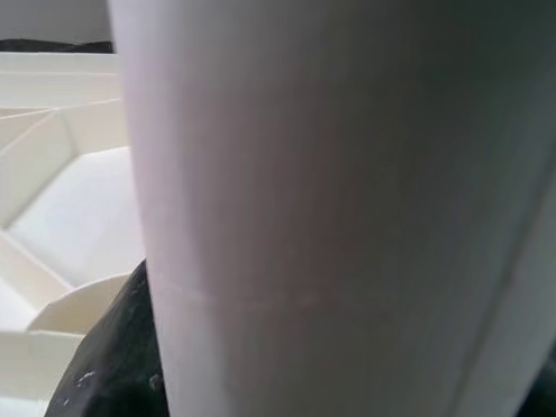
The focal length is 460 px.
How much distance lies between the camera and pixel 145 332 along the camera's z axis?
63 millimetres

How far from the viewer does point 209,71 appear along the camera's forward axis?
4.5cm

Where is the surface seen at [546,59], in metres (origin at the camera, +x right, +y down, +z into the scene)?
(0.025, -0.014, 0.043)

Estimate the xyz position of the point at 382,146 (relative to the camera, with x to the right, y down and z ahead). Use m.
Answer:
(0.010, -0.006, 0.045)

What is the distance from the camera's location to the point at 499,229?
0.163 feet

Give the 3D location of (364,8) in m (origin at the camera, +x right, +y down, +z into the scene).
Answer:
(0.008, -0.018, 0.040)

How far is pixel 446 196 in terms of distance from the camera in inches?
1.85

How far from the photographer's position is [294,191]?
0.047 meters

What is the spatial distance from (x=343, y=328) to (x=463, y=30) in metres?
0.034

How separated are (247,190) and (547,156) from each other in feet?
0.101

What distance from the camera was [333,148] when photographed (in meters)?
0.045

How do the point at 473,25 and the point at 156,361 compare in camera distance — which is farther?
the point at 156,361

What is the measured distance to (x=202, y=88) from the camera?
46mm

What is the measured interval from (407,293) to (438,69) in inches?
0.96

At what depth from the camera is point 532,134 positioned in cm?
4.6

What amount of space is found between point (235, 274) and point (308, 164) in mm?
16

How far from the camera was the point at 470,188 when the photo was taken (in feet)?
0.154
